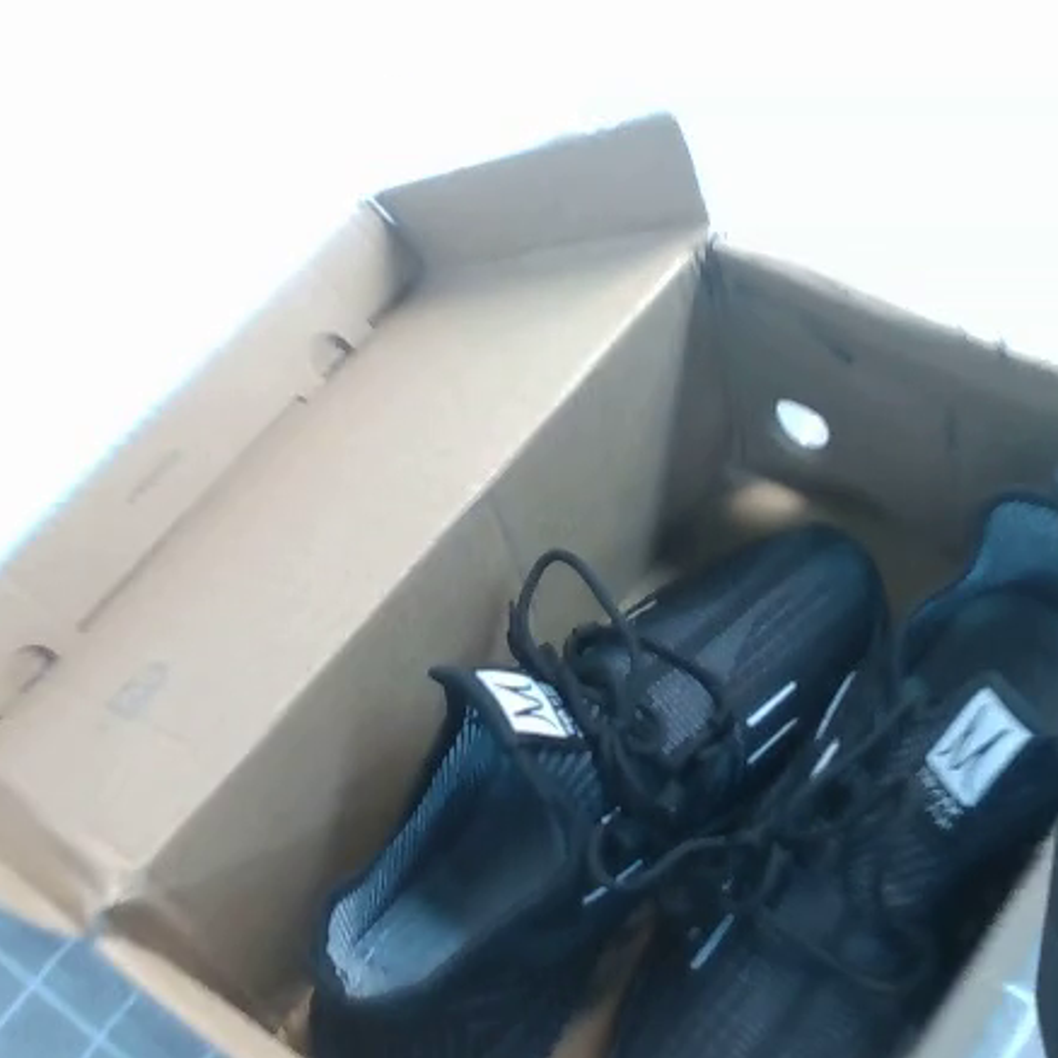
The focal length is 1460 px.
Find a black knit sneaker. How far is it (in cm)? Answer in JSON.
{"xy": [607, 750], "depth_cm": 46.3}
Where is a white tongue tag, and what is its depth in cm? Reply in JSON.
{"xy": [984, 737], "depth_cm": 42.2}
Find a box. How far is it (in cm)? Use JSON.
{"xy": [172, 718], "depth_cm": 49.0}
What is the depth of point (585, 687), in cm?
48.1
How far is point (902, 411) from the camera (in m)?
0.524
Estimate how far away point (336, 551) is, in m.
0.514
